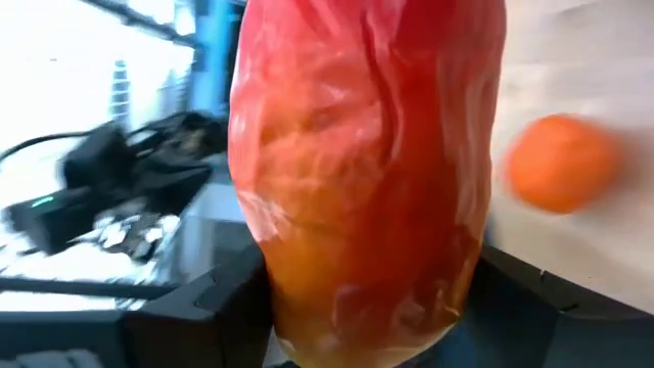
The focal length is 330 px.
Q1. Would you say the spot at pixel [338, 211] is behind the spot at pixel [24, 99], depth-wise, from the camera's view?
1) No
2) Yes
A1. 1

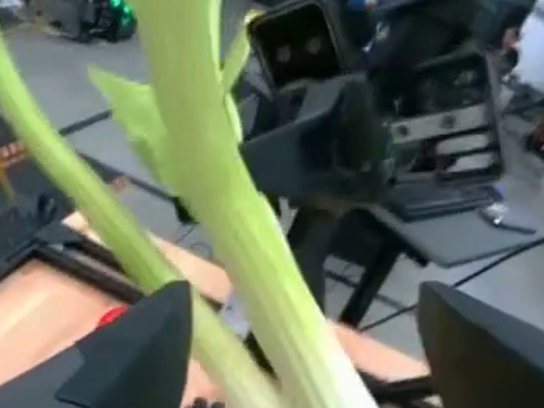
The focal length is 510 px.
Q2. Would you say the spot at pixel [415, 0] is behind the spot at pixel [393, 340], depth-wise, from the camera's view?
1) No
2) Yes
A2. 1

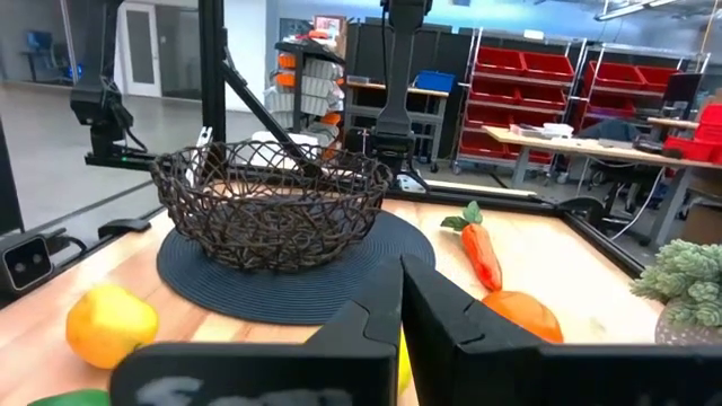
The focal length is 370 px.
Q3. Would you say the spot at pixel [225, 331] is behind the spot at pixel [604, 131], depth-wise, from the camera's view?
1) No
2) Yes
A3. 1

